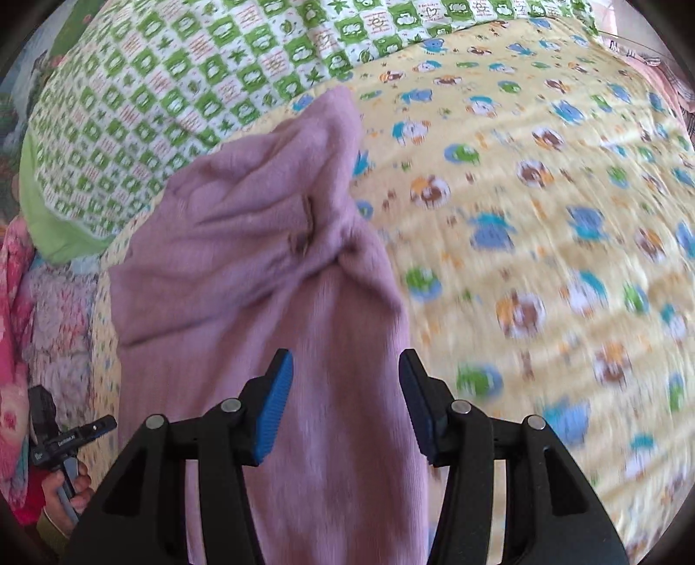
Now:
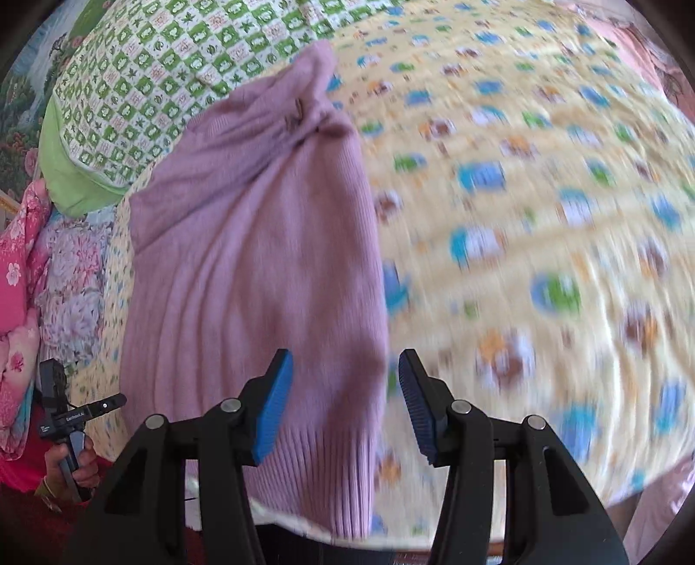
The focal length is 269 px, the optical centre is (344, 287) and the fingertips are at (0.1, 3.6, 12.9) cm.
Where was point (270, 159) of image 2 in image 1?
[271, 289]
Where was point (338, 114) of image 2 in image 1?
[369, 241]
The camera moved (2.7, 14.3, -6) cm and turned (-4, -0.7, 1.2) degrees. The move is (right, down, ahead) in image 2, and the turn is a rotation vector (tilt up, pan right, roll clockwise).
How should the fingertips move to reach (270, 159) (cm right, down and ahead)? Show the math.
In image 1: (271, 289)
Lens distortion: too large to triangulate
Estimated depth: about 28.6 cm
Right of the camera: about -8.8 cm
Down from the camera: about -15.3 cm
Offset = (right, down, depth) - fingertips = (-8.8, -15.3, 28.6) - (0.1, 3.6, 12.9) = (-8.9, -18.9, 15.7) cm
Is that point where the fingertips would close? no
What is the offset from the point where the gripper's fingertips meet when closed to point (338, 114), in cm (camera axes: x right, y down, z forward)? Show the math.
In image 1: (369, 241)
Lens distortion: too large to triangulate
Estimated depth: about 25.2 cm
Right of the camera: about -0.7 cm
Down from the camera: about -19.1 cm
Offset = (right, down, depth) - fingertips = (-0.7, -19.1, 25.2) - (0.1, 3.6, 12.9) = (-0.8, -22.7, 12.3) cm
Is that point where the fingertips would close? no
